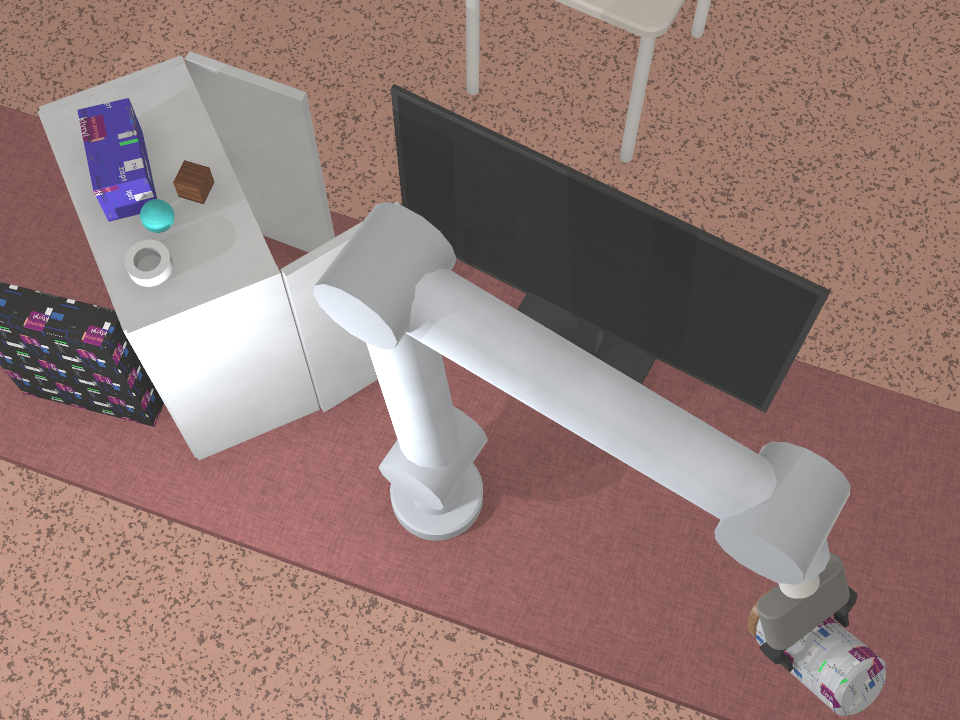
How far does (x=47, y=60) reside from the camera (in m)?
3.005

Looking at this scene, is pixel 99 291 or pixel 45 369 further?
pixel 99 291

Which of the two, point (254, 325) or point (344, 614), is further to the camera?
point (344, 614)

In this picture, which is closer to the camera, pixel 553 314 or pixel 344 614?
pixel 553 314

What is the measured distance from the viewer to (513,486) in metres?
1.902

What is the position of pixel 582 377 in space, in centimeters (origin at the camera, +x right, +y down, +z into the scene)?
(10.1, 1.7, 130.5)

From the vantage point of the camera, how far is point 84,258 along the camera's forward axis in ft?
6.731

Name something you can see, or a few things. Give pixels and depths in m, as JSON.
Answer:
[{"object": "jar", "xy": [832, 665], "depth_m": 1.443}]

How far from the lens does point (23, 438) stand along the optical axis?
6.332 ft

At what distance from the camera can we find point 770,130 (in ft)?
9.619

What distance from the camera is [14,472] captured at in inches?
102.42

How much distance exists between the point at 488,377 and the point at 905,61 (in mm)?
2065

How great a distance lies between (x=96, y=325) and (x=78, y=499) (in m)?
0.983

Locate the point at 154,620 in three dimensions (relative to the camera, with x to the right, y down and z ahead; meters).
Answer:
(-0.610, 0.488, 2.483)

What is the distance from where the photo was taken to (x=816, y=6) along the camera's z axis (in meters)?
3.072

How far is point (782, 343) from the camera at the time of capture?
163.6 cm

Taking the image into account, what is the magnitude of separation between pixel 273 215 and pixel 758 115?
137.7cm

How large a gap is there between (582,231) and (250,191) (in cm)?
55.4
